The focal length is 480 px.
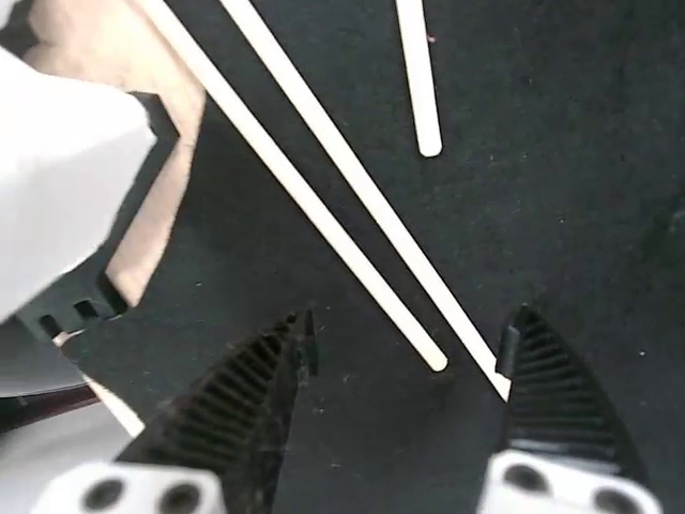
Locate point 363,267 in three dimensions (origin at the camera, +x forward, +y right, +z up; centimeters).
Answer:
(15.3, 0.8, -0.5)

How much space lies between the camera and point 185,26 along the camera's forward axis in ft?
0.405

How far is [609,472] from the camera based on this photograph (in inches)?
2.93

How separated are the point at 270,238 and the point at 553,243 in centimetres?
8.6

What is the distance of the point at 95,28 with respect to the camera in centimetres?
12.4

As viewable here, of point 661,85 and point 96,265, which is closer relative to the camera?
point 661,85

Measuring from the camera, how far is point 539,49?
0.123 m

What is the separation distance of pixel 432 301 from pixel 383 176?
0.149 feet

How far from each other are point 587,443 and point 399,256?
80mm

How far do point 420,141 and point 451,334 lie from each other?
0.219 feet

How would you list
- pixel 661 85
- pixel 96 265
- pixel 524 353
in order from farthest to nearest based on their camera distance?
pixel 96 265
pixel 661 85
pixel 524 353

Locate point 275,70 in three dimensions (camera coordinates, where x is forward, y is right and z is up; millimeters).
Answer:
(128, -16, 47)

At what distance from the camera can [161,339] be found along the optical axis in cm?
17.0

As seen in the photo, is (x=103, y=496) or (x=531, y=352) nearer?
(x=103, y=496)

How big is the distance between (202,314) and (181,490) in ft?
0.304

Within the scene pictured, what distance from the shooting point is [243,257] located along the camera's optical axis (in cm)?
15.4

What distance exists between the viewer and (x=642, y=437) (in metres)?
0.179

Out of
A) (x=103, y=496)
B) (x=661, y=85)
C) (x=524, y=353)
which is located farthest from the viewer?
(x=661, y=85)

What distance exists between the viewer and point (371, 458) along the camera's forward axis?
0.631ft

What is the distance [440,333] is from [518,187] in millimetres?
54

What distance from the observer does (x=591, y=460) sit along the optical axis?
76 mm

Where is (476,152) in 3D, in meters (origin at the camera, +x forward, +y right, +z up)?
(0.136, 0.039, 0.027)

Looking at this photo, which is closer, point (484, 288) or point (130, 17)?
point (130, 17)
